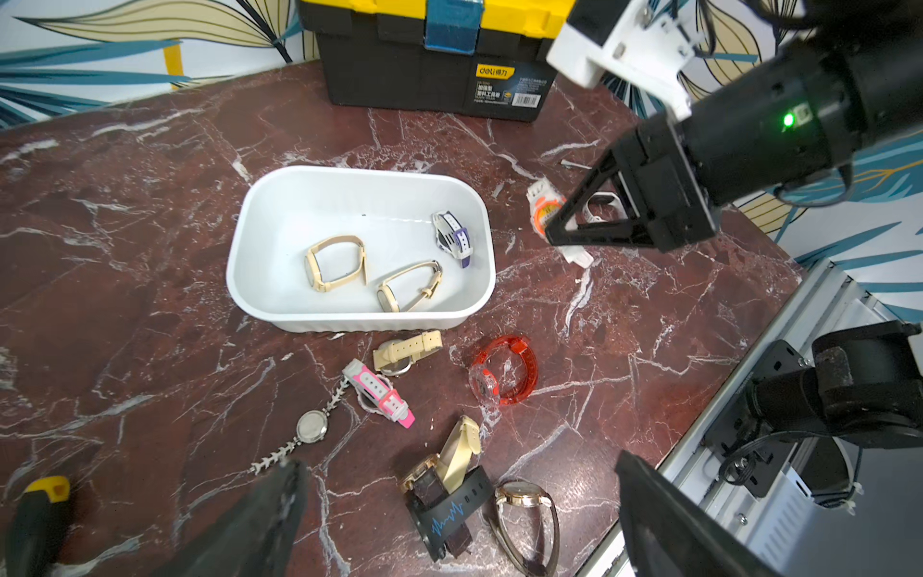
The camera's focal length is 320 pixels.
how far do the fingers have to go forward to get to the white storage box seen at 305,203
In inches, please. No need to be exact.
approximately 12 in
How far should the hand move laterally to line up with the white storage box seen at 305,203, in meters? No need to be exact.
left 0.18 m
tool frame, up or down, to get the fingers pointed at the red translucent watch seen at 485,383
down
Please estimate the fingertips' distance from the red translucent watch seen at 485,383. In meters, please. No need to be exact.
approximately 0.22 m
